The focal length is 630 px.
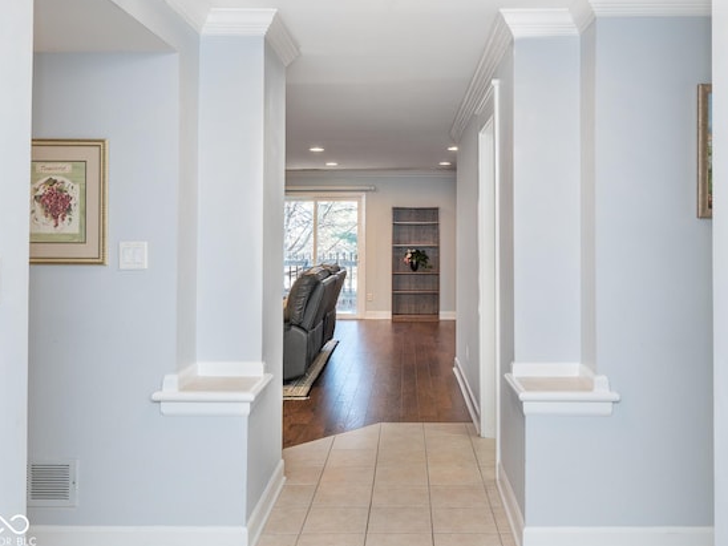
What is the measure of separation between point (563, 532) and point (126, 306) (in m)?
1.93

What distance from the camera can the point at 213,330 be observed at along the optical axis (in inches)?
109

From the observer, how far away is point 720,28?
1.30 metres

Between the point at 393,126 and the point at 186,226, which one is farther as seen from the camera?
the point at 393,126

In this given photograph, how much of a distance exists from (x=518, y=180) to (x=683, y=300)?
2.70 ft

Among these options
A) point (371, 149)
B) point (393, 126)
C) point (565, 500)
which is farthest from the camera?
point (371, 149)

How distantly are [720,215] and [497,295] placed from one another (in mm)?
1920

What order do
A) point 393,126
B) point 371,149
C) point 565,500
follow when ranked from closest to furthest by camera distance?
1. point 565,500
2. point 393,126
3. point 371,149

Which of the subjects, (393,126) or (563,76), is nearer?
(563,76)

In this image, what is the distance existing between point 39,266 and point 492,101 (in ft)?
8.24

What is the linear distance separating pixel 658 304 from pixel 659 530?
0.88m

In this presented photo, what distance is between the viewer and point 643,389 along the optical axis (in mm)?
2430

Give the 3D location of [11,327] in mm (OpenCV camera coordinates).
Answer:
(-768, 119, 1401)

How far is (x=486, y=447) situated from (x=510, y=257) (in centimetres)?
150

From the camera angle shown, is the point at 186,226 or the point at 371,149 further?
the point at 371,149

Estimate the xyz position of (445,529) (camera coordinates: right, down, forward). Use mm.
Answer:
(352, 1103, 2687)

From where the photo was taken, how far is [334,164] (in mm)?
8708

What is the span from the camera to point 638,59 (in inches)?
95.6

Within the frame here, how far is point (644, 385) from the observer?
2.43m

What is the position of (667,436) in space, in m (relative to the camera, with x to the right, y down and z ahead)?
(1.19, 0.64, 2.42)

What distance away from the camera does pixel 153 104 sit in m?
2.53

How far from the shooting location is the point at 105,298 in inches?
101

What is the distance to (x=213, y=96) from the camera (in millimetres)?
2745
